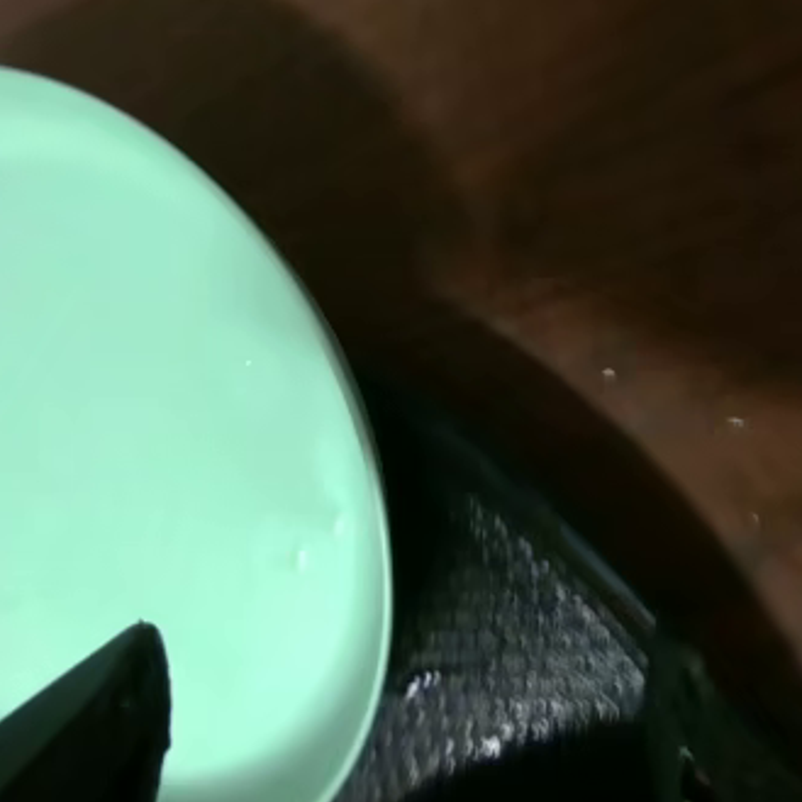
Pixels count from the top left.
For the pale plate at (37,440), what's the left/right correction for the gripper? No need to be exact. 7 cm left.
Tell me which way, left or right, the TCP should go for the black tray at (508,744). Right.
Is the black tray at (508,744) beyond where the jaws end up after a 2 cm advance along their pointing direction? Yes.
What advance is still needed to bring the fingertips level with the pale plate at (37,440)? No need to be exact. About 7 cm.
